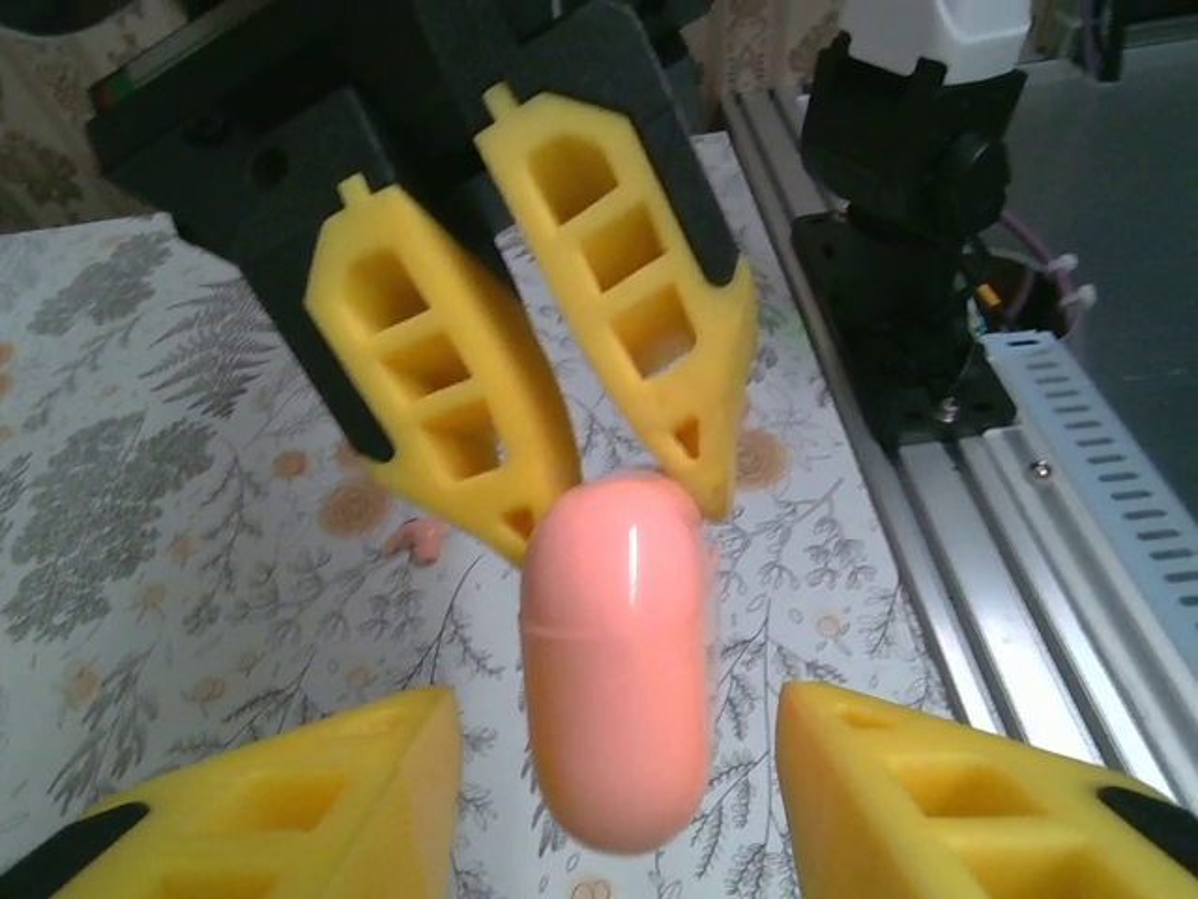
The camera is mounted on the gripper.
how wide the glossy pink capsule-shaped charging case is? -> About 0.021 m
How long is the glossy pink capsule-shaped charging case, as best you can tell? -> About 0.043 m
